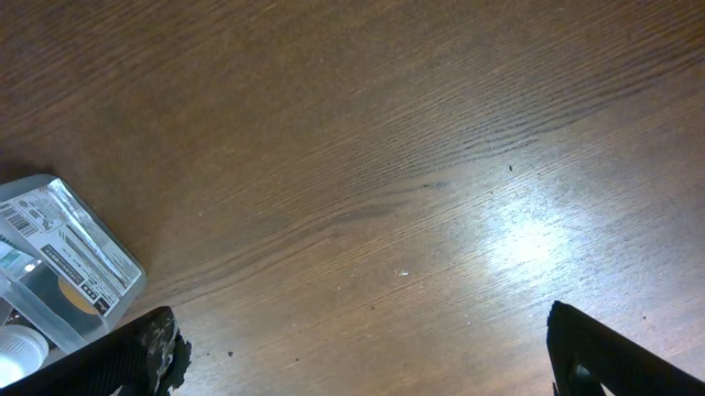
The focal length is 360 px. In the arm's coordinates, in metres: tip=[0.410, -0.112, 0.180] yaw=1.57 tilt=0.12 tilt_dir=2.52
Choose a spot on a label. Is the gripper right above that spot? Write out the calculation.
Label: at (94, 264)
Where the gripper would land: (333, 162)
Gap right in the picture ≈ -0.166 m
Gap up in the picture ≈ -0.059 m
Picture right, in the arm's axes = (cos(yaw), sin(yaw)) = (cos(1.57), sin(1.57)) = (0.001, 1.000)
Picture up, in the arm's axes = (-sin(yaw), cos(yaw)) = (-1.000, 0.001)
Move = gap right × picture right + gap up × picture up = -0.166 × (0.001, 1.000) + (-0.059) × (-1.000, 0.001) = (0.059, -0.166) m
Target = tip + move = (0.410, -0.112) + (0.059, -0.166) = (0.469, -0.278) m
Length of the move = √(0.059² + (-0.166)²) = 0.176 m
Lined up (within 0.02 m)? 0.176 ≥ 0.02, so no
